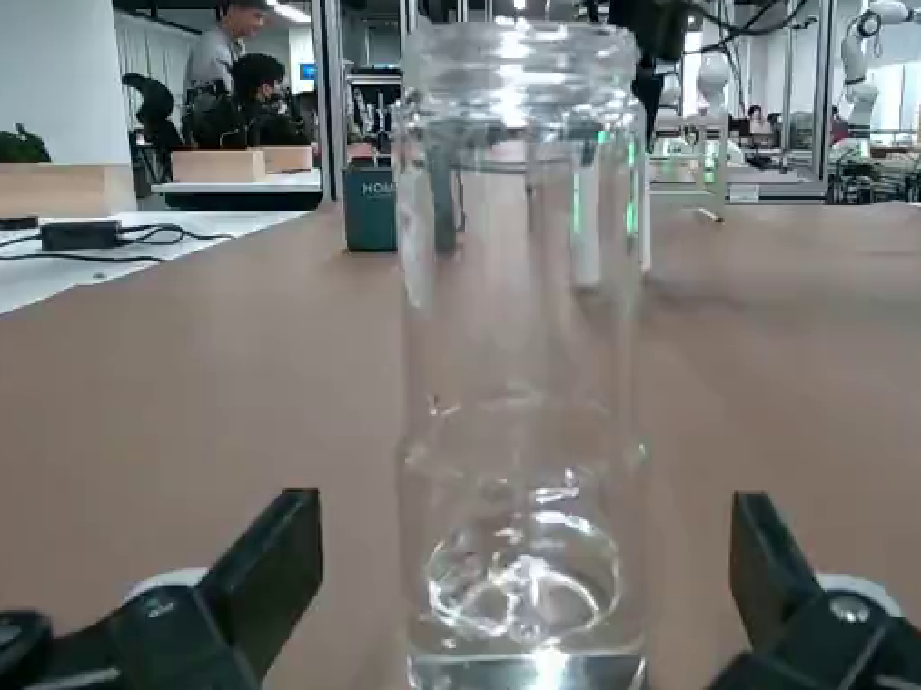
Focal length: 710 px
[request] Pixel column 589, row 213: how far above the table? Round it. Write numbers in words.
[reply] Thirteen centimetres
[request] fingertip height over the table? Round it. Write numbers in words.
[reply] Six centimetres
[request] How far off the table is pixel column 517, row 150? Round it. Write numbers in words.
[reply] Fourteen centimetres
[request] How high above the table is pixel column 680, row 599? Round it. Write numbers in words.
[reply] Zero centimetres
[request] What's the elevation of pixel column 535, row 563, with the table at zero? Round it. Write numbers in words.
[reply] Five centimetres
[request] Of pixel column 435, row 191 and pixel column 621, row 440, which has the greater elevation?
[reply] Pixel column 435, row 191
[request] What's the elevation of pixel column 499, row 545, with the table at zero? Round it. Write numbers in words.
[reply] Six centimetres
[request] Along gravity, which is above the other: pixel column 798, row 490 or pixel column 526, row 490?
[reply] Pixel column 526, row 490
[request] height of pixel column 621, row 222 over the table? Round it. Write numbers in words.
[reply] Twelve centimetres
